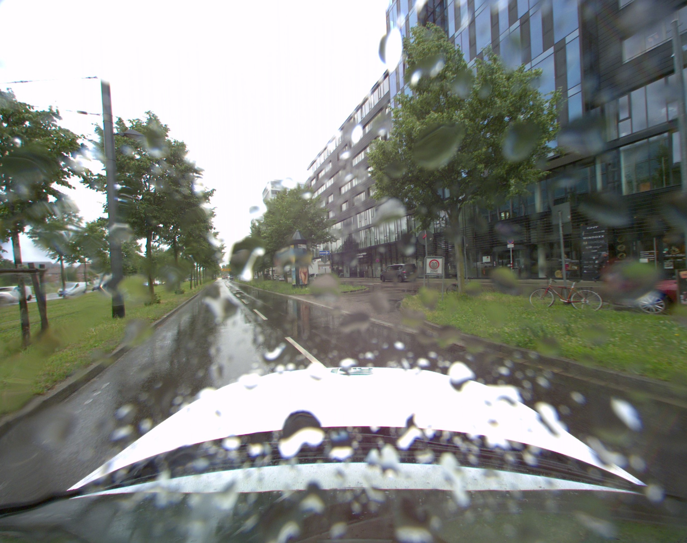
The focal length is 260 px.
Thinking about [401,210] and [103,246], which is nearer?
[401,210]

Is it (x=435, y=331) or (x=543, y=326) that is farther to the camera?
(x=435, y=331)

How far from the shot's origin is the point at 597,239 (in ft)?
52.3

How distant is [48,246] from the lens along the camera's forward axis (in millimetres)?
25397

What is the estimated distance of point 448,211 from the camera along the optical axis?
1041 cm

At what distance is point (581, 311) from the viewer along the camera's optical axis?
659 cm

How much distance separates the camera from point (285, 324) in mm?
7773

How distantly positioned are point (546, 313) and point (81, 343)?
1115 cm

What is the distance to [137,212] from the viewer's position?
42.2 ft

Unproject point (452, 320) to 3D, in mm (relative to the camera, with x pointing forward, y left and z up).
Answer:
(6422, -2613, -1242)

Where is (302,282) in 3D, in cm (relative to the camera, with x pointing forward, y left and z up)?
(2230, 401, -106)

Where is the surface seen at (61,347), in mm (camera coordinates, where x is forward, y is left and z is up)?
(5116, 5698, -1531)

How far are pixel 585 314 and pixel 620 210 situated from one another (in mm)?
14147

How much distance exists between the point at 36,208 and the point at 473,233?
26.4m

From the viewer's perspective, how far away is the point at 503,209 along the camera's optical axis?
105 ft

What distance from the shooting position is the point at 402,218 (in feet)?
112

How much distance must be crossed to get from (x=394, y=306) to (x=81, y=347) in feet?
30.0

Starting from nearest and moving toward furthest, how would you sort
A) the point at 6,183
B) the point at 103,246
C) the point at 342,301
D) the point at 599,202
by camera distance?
the point at 6,183
the point at 342,301
the point at 599,202
the point at 103,246

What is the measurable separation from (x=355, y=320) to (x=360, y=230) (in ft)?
120

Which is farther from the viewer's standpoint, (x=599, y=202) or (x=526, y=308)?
(x=599, y=202)

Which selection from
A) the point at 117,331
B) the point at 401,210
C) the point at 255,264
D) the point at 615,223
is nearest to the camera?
the point at 117,331

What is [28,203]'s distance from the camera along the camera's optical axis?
214 inches

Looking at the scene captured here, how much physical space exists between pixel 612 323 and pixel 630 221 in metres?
15.0
